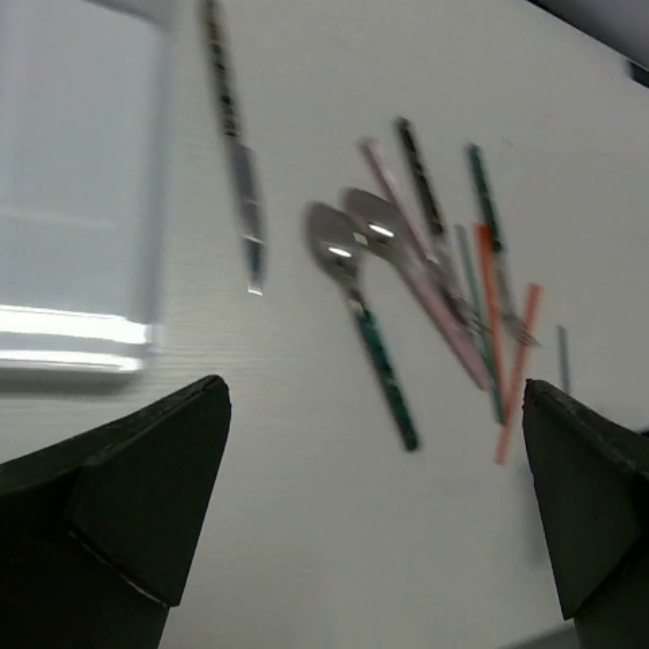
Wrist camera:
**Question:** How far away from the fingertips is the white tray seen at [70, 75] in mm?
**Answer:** 334mm

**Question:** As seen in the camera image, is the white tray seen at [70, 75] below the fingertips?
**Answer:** No

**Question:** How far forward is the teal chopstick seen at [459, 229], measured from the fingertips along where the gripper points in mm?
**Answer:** 311mm

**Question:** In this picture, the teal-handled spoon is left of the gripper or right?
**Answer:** Left

